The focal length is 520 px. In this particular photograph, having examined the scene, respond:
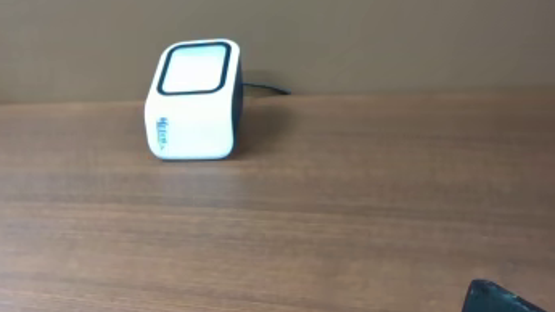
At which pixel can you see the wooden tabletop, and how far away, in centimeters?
(343,243), 40.2 centimeters

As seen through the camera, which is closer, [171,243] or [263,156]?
[171,243]

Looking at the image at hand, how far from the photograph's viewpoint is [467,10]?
22.27 inches

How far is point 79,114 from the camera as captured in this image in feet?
2.125

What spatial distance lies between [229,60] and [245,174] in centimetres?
12.7

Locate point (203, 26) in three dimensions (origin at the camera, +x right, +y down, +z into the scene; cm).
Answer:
(-8.9, -15.6, 61.3)

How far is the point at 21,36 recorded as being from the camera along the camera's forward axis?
0.650 m

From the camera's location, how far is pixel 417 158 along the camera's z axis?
1.627 ft

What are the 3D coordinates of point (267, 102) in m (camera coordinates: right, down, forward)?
(-0.013, -0.065, 0.630)

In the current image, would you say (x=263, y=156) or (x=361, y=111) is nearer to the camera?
(x=263, y=156)

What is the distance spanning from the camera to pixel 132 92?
2.205 ft

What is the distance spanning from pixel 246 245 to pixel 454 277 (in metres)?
0.145

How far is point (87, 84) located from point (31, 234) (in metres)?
0.292

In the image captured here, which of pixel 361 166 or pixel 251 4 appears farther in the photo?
pixel 251 4

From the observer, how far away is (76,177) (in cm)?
51.4

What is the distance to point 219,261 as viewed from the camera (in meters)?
0.394

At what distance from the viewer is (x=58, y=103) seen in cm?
68.6

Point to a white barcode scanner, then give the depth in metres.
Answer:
(195,100), 0.504 metres

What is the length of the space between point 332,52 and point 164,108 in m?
0.215
